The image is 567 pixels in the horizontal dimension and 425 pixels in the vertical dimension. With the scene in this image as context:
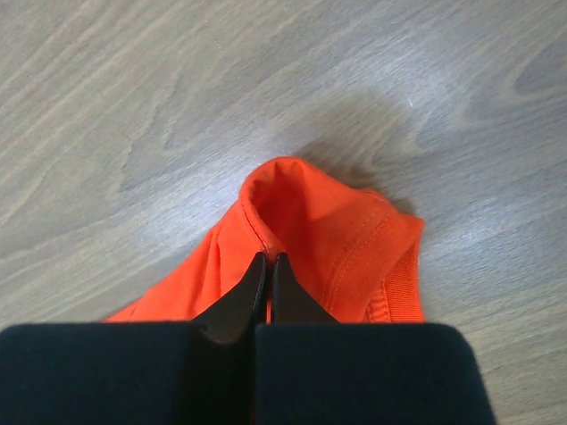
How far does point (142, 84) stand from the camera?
0.19m

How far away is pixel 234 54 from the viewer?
173 mm

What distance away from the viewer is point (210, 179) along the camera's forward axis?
19.2 cm

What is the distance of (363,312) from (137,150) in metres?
0.15

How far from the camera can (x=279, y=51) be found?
0.17 meters

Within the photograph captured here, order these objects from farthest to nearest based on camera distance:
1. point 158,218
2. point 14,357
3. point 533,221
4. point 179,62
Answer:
point 158,218 → point 179,62 → point 533,221 → point 14,357

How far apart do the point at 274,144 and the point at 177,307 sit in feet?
0.34

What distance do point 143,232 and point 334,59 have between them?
14.4 cm

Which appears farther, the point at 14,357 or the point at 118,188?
the point at 118,188

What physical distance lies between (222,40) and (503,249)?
17.0 cm

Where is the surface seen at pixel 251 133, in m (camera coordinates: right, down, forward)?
(-0.016, -0.041, 0.181)

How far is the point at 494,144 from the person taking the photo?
0.16 m

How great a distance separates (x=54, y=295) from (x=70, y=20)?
0.17 metres

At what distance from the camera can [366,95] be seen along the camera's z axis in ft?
0.54

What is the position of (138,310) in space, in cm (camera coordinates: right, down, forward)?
(-8.7, 5.9, 21.0)

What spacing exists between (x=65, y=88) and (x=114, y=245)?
9.5 centimetres

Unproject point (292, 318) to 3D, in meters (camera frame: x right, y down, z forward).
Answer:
(0.002, 0.025, 0.082)

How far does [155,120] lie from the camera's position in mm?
191

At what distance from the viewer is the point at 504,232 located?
0.535 feet

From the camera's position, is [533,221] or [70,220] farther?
[70,220]

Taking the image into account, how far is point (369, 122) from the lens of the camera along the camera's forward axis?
0.17 m

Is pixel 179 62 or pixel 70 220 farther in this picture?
pixel 70 220

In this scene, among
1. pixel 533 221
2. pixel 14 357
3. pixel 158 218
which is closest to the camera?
pixel 14 357
